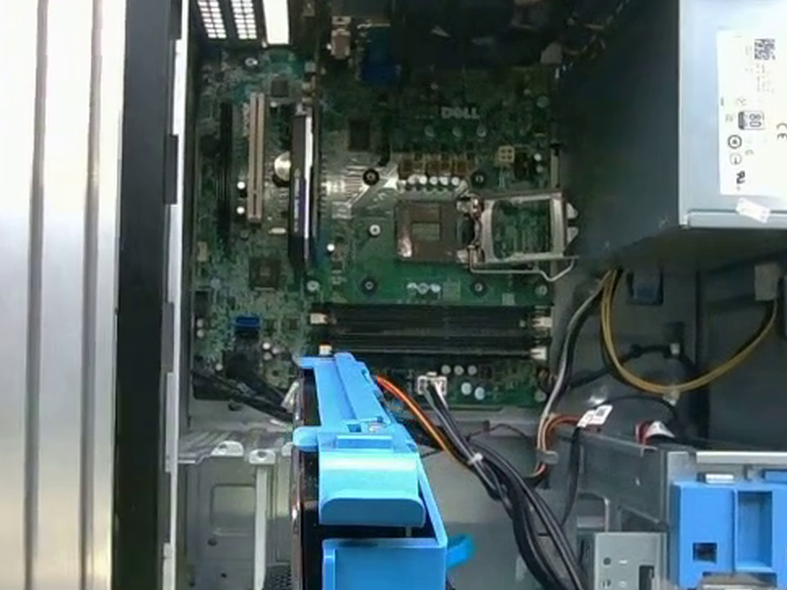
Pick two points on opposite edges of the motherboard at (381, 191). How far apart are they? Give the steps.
Real span ≈ 20.7 cm
Endpoints: (372, 368), (388, 68)
Span in the image = √((388 − 372)² + (368 − 68)²) = 300 px
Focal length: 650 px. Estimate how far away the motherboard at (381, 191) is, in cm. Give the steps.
Distance from the camera = focal length × real span ÷ span in the image = 650 × 20.7 ÷ 300 = 44.9 cm
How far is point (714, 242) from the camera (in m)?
0.34
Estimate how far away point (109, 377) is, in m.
0.46
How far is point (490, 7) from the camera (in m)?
0.34
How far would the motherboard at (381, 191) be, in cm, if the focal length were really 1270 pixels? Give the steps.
Distance from the camera = focal length × real span ÷ span in the image = 1270 × 20.7 ÷ 300 = 87.6 cm
